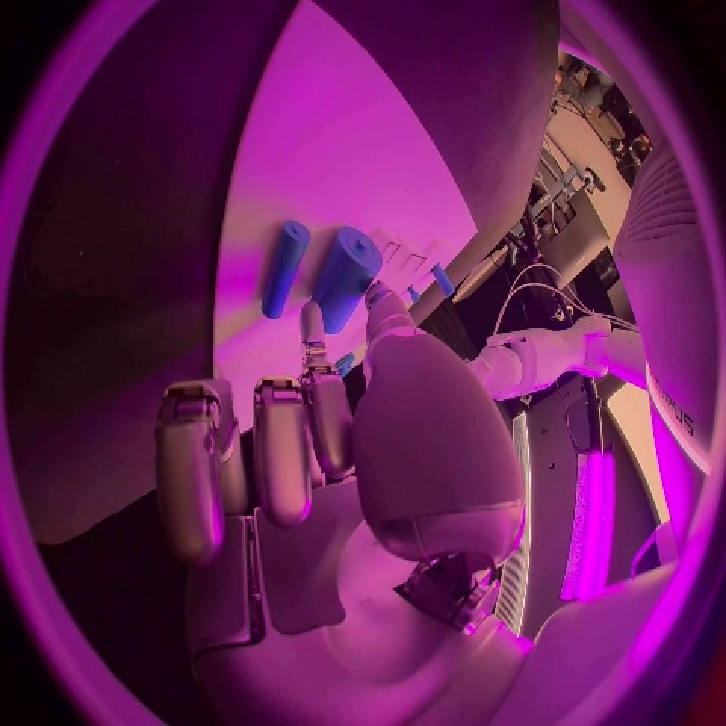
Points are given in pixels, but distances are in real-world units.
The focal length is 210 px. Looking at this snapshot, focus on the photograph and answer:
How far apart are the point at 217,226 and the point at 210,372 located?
10.7 cm

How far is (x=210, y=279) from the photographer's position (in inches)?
3.43

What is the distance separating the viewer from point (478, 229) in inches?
11.97

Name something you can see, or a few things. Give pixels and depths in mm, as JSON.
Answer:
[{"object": "cylinder", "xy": [345, 277], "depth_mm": 122}, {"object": "slimmer blue peg", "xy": [283, 268], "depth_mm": 95}]

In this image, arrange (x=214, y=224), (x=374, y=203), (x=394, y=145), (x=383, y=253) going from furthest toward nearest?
(x=383, y=253), (x=374, y=203), (x=394, y=145), (x=214, y=224)

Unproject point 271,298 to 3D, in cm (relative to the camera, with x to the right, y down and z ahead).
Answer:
(-4.9, -2.9, 10.7)

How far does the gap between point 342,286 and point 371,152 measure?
67 mm

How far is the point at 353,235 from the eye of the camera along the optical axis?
0.120 metres

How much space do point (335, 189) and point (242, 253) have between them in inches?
2.15

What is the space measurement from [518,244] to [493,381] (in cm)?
62.3

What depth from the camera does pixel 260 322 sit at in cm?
14.0

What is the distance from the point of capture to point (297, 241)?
0.282 feet

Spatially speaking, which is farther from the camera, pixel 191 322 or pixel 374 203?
pixel 374 203

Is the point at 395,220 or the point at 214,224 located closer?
the point at 214,224

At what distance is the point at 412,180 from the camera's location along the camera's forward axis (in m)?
0.120

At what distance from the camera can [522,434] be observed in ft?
7.511

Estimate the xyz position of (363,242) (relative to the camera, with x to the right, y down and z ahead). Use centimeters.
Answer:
(0.4, -6.0, 12.0)

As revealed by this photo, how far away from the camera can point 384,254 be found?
0.498 feet
